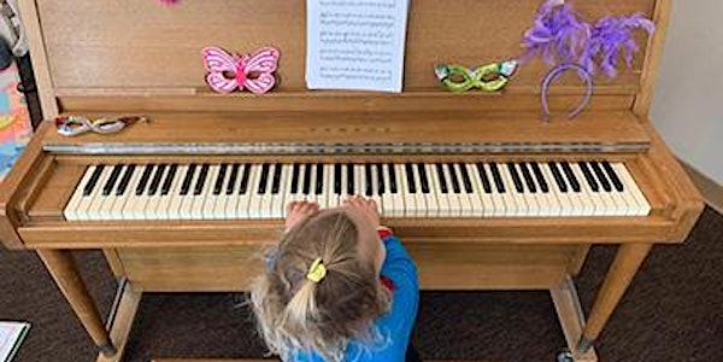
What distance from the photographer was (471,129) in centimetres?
154

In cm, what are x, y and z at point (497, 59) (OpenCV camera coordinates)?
(31, -28, 153)

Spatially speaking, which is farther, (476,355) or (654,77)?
(476,355)

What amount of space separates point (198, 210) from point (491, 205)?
615mm

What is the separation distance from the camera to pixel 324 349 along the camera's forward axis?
1.08m

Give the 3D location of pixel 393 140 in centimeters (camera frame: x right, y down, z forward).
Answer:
(7, -9, 151)

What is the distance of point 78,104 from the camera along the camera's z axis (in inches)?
61.3

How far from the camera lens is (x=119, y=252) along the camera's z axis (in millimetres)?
1974

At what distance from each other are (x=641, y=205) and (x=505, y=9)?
1.71ft

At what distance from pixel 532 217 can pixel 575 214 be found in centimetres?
9

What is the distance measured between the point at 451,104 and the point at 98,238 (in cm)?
83

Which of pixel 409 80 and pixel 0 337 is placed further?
pixel 0 337

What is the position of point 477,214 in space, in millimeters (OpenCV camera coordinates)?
(246, 70, 1406)

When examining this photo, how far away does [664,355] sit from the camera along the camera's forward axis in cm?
195

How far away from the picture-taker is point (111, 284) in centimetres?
216

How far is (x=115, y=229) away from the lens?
4.53 feet

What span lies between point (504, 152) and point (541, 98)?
17 cm

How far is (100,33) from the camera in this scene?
1490 millimetres

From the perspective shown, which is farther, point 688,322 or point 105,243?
point 688,322

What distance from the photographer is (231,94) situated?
60.3 inches

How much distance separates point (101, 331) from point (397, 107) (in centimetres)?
100
